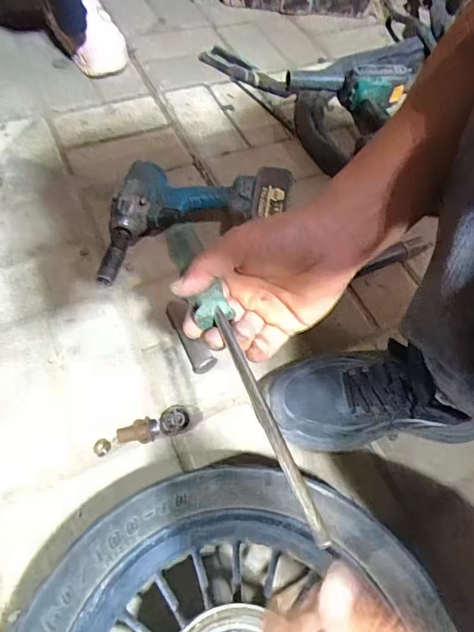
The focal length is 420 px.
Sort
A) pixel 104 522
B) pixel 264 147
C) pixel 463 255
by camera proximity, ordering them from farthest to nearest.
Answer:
pixel 264 147
pixel 104 522
pixel 463 255

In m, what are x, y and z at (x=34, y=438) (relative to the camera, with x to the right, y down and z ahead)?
(-0.221, 0.134, 0.462)

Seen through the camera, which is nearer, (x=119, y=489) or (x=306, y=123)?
(x=119, y=489)

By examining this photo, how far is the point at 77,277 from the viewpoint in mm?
571

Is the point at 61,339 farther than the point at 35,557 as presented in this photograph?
Yes

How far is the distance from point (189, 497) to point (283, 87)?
732 millimetres

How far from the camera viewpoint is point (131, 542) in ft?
1.18

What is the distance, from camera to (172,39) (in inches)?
34.27

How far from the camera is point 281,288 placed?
0.30m

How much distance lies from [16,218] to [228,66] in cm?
48.9

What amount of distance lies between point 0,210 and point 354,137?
0.59 m

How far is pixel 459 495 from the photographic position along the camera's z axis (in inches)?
18.46

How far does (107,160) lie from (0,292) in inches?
10.51

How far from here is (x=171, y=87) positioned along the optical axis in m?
0.80

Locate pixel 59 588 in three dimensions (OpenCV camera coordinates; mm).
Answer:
(-139, 213, 330)

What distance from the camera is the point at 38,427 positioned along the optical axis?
0.47 m

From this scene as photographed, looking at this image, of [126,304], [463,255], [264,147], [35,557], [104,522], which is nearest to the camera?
[463,255]

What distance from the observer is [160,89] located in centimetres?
79.6

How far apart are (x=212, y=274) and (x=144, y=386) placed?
0.26m

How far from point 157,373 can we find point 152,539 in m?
0.19

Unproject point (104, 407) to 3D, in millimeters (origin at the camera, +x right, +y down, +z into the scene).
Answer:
(-152, 105, 485)

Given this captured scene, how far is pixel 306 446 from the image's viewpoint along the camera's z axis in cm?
46.1

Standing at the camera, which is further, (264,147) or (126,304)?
(264,147)
